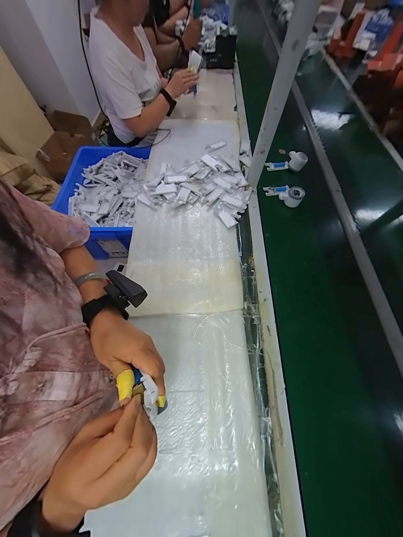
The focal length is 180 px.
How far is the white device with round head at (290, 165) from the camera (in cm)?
77.5
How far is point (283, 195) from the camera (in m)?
0.68
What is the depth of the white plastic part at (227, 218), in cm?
63.9
